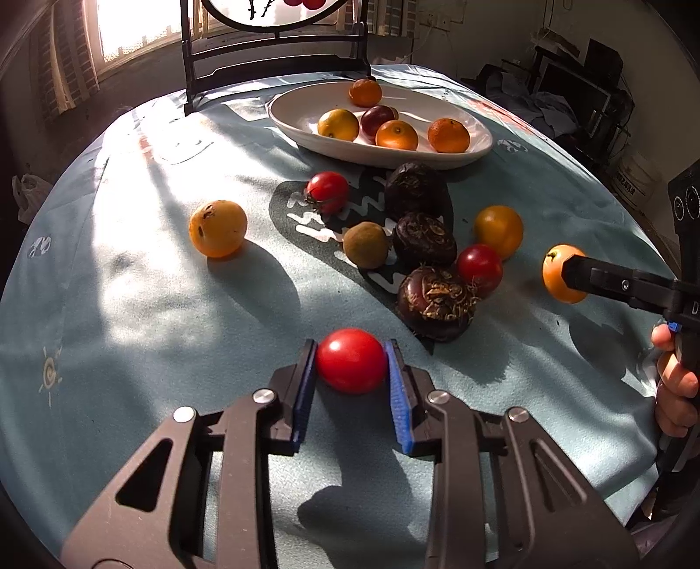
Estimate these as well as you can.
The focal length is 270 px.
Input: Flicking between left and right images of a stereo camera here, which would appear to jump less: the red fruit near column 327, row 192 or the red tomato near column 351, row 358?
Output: The red fruit.
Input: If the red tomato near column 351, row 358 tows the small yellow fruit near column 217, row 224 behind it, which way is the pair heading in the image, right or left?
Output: Right.
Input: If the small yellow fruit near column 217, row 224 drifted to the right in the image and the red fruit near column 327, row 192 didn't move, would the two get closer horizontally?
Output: Yes.
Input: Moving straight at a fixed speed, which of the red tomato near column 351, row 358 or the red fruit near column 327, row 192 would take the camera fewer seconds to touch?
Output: The red tomato.
